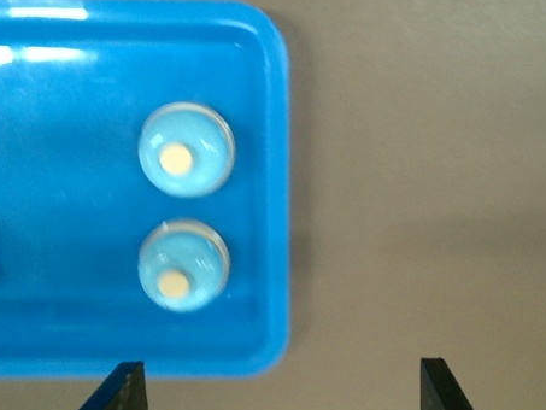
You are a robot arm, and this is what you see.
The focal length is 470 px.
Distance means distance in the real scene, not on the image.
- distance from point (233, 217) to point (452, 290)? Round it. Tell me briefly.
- Roughly 18 centimeters.
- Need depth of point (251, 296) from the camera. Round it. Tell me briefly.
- Roughly 36 centimeters from the viewpoint.
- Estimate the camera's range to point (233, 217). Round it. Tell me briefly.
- I'd say 35 centimeters.
